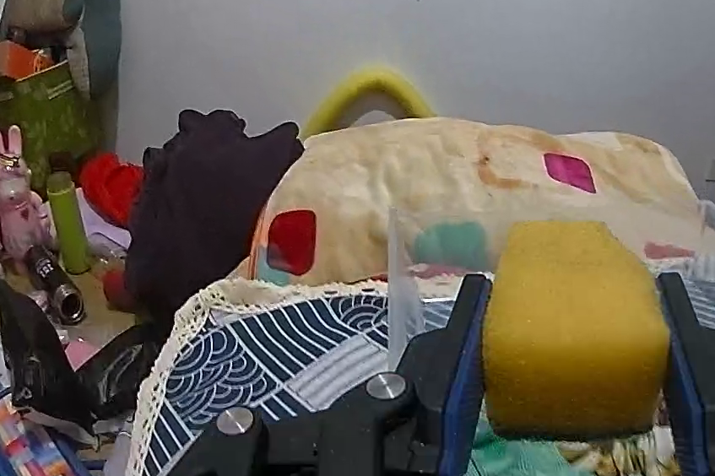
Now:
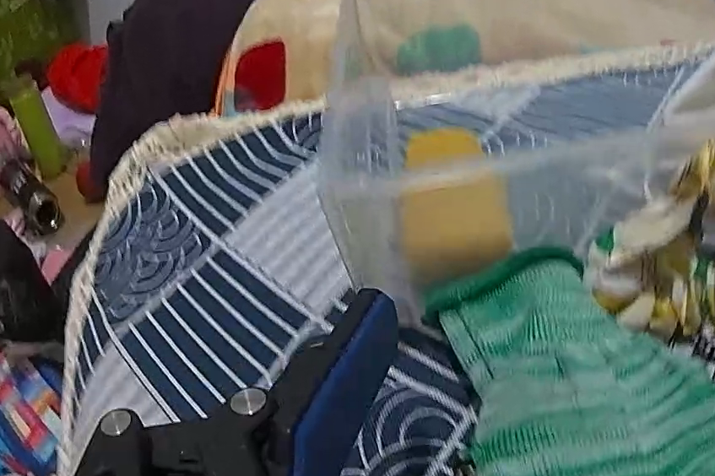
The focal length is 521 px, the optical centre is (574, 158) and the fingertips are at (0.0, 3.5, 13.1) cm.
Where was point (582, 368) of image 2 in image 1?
out of view
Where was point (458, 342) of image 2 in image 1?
[467, 471]
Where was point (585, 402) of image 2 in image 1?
out of view
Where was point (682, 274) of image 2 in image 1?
[620, 440]
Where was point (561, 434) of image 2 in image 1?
out of view
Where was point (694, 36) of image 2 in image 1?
[674, 239]
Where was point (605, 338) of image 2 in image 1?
[562, 473]
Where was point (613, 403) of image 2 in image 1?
out of view
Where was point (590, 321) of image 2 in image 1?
[554, 463]
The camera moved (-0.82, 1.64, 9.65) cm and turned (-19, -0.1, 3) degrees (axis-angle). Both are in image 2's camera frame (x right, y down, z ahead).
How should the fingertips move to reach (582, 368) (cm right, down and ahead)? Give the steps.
In image 1: out of view, so can't triangulate
Estimated depth ≈ 12.8 cm
Right of the camera ≈ 0.2 cm
Down from the camera ≈ 5.5 cm
Offset = (right, down, depth) - fingertips = (0.2, 5.5, 12.8) - (0.0, 3.5, 13.1) = (0.2, 2.0, -0.3) cm
Is that point where the fingertips would close? no
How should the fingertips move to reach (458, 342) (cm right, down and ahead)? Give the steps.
In image 1: (467, 471)
Lens distortion: too large to triangulate
Estimated depth ≈ 15.0 cm
Right of the camera ≈ -3.6 cm
Down from the camera ≈ 5.6 cm
Offset = (right, down, depth) - fingertips = (-3.6, 5.6, 15.0) - (0.0, 3.5, 13.1) = (-3.6, 2.1, 1.9) cm
Is that point where the fingertips would close? no
